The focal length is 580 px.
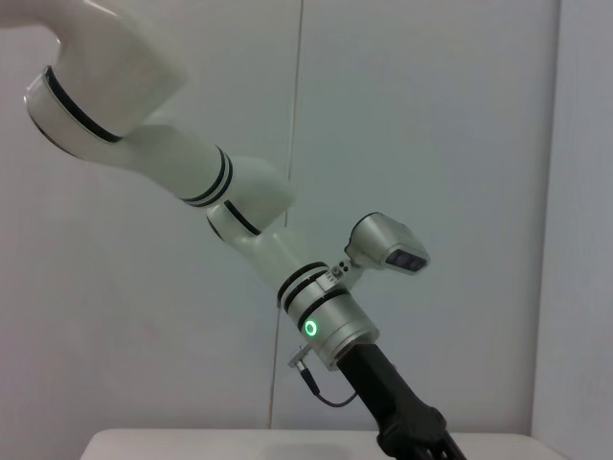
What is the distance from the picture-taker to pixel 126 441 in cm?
70.3

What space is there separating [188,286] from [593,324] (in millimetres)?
504

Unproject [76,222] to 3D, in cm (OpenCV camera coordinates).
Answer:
(-29.3, -1.1, 72.4)

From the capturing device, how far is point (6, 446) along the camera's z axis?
73.1 centimetres

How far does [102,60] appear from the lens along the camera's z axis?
368 mm

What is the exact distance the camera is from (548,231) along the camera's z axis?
79.8 centimetres

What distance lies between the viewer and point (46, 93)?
38.3 centimetres

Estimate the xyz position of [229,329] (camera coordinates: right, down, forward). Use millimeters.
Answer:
(-110, 128, 764)

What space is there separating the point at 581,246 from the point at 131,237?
566 millimetres

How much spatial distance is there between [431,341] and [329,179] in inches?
10.57

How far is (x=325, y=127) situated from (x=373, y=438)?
1.376 ft

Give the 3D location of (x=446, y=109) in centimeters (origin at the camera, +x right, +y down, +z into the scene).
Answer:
(18.0, -16.4, 78.4)

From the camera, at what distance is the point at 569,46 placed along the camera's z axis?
2.506ft

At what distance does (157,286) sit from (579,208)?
1.788ft

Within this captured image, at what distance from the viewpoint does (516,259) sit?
81.8 cm

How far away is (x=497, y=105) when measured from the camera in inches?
31.18

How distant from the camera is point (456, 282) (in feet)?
2.653

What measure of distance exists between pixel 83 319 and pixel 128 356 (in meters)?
0.072
